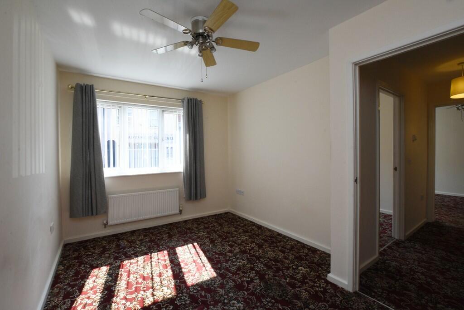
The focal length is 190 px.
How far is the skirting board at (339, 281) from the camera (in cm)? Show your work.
Opposite edges: (326, 276), (348, 287)
Real span ≈ 22.6 cm
Span in the image = √((348 − 326)² + (287 − 276)²) = 25 px
Distance = focal length × real span ÷ span in the image = 190 × 22.6 ÷ 25 = 171.8 cm
